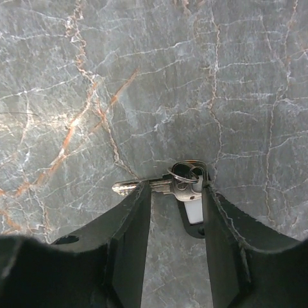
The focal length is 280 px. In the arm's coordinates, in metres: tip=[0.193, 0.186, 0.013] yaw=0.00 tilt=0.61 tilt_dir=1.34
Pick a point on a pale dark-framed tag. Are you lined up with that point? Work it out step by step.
Pale dark-framed tag: at (194, 213)
Spot straight below the gripper: (174, 183)
Offset right in the image ≈ 0.012 m
Offset up in the image ≈ -0.021 m
Image right, in the arm's axes = (cos(yaw), sin(yaw)) = (cos(0.00), sin(0.00)) = (1.000, 0.000)
Image up, in the arm's axes = (-sin(yaw), cos(yaw)) = (0.000, 1.000)
Move = offset right * image right + offset up * image up = 0.012 * (1.000, 0.000) + (-0.021) * (0.000, 1.000) = (0.012, -0.021) m
Target = tip + move = (0.193, 0.186) + (0.012, -0.021) = (0.205, 0.165) m
Distance to move = sqrt(0.012^2 + (-0.021)^2) = 0.024 m
Lined up (within 0.02 m)? 0.024 >= 0.02, so no
